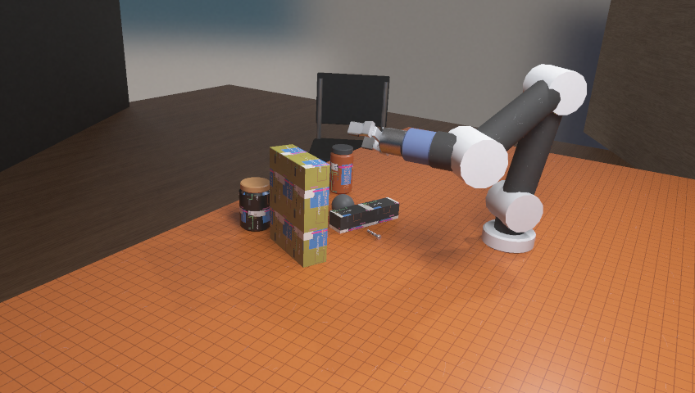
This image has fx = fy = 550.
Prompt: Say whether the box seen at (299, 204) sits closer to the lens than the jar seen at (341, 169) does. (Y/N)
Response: Y.

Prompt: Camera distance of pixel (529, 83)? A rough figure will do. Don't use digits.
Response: One hundred fourteen centimetres.

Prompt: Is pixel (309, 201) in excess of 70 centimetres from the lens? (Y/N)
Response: Y.

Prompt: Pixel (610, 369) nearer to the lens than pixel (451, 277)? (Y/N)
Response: Y.

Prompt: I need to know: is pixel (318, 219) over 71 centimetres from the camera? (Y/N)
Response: Y.

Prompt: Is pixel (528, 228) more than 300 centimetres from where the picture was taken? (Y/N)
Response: N.

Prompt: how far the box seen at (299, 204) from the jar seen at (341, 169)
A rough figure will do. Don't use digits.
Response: Forty-one centimetres.

